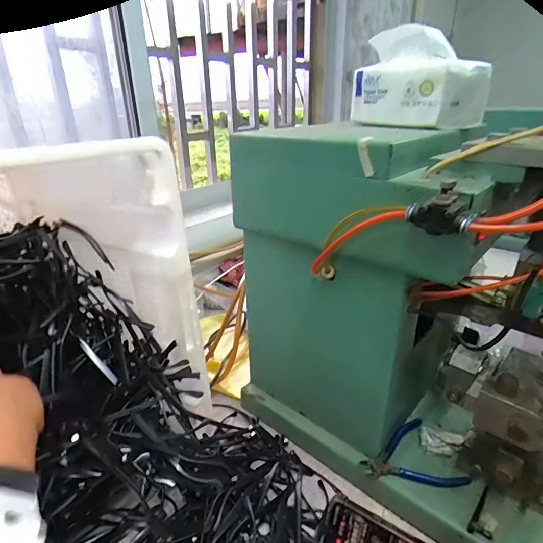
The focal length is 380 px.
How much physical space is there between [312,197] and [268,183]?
0.200 feet

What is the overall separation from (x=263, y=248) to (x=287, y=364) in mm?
175

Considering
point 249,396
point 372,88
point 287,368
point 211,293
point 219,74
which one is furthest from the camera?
point 219,74

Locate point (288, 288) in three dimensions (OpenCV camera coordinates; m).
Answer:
(0.022, 0.022, 0.492)

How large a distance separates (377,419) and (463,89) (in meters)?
0.402

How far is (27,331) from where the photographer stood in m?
0.446

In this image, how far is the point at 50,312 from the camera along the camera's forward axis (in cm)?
47.1

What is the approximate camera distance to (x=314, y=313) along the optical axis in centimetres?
48.4

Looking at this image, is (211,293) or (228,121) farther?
(228,121)

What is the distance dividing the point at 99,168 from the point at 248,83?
1.023m

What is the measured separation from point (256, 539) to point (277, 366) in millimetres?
213

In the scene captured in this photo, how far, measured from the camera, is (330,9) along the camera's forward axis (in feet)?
4.628

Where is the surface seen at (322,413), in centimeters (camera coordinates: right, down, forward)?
(7.1, 19.7, 52.7)

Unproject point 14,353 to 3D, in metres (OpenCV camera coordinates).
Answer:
(-0.288, 0.092, 0.426)

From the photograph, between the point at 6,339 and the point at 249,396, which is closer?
the point at 6,339

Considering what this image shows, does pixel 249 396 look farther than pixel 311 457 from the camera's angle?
Yes

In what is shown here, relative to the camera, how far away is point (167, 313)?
0.484 m

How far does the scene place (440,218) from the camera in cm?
28.7

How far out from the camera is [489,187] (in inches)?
12.32

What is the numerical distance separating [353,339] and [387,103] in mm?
299

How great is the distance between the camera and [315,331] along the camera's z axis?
1.628 feet

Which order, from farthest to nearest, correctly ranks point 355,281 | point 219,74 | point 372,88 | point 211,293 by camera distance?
1. point 219,74
2. point 211,293
3. point 372,88
4. point 355,281

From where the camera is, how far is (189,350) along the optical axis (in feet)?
1.634
